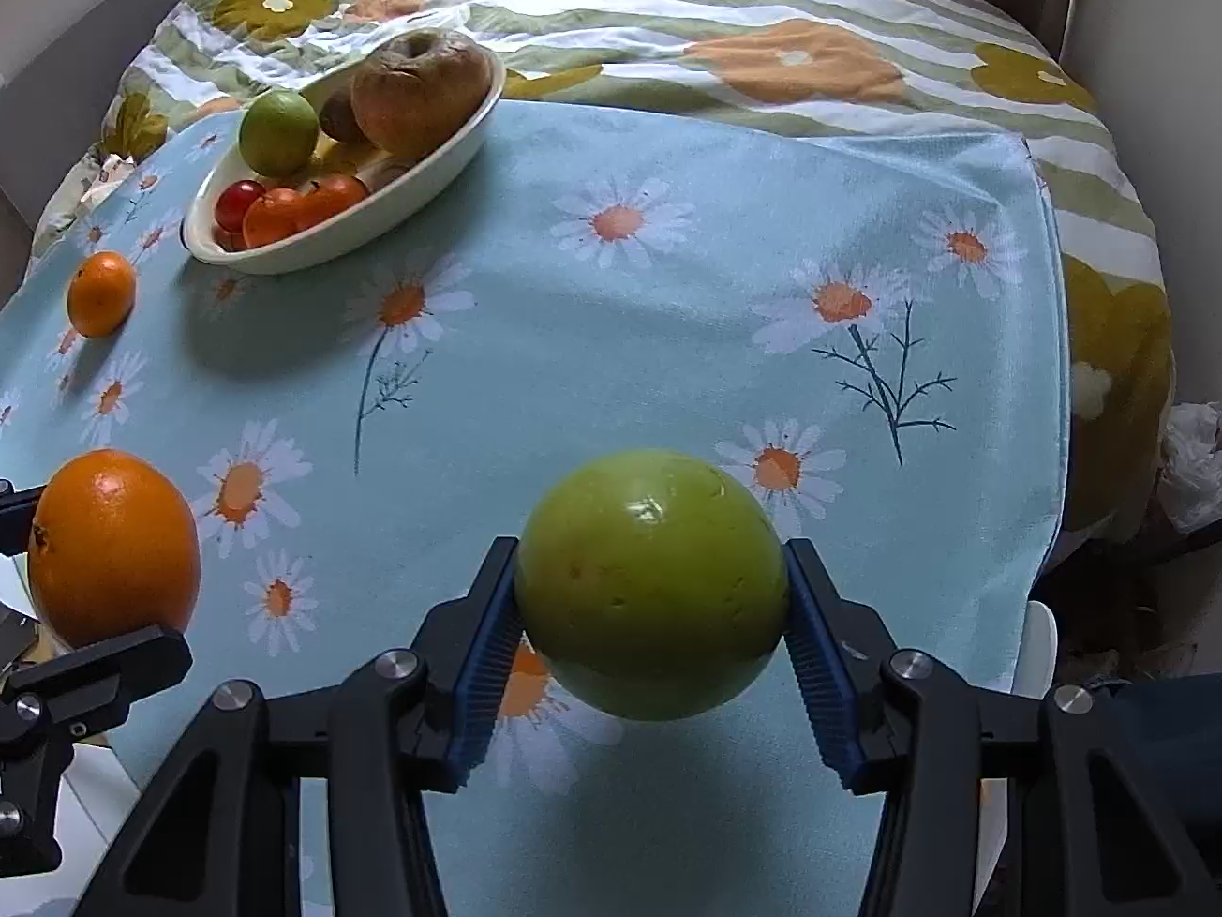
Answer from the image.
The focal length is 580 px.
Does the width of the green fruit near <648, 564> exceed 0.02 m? Yes
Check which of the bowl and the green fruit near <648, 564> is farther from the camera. The bowl
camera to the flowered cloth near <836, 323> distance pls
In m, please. Approximately 0.201 m
